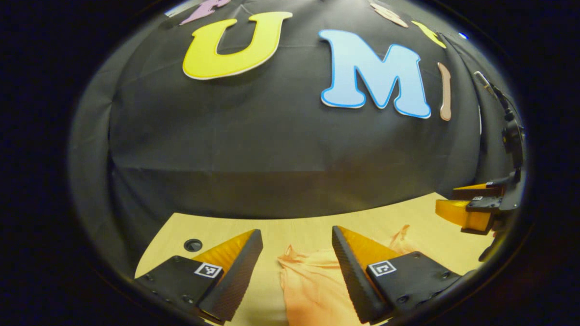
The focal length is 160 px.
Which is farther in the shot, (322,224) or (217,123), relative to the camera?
(322,224)

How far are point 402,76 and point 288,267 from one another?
71.6cm

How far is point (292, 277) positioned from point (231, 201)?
30.4 cm

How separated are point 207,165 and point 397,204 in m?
0.693

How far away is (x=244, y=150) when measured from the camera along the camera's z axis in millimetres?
401

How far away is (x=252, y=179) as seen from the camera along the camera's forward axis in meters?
0.422

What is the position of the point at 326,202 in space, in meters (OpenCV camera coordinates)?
(0.113, 0.141, 0.462)

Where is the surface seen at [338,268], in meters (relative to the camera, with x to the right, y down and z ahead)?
(0.104, 0.266, 0.252)

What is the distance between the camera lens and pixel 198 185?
418mm

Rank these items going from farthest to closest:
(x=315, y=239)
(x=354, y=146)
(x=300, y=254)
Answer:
(x=354, y=146)
(x=315, y=239)
(x=300, y=254)

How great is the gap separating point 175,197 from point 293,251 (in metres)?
0.440

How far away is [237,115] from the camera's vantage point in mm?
377

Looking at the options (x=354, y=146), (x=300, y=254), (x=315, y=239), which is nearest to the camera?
(x=300, y=254)

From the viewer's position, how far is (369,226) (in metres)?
0.401

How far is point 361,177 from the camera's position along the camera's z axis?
0.450 meters

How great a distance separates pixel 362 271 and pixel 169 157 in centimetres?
54.4

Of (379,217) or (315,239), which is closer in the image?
(315,239)

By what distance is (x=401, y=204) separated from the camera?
486mm

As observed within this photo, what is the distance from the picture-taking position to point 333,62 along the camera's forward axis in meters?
0.348

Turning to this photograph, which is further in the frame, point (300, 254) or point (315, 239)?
point (315, 239)

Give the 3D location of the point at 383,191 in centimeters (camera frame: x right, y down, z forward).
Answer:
(32.1, 11.1, 45.4)

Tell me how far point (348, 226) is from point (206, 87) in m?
0.633

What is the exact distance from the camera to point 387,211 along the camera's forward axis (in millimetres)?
455
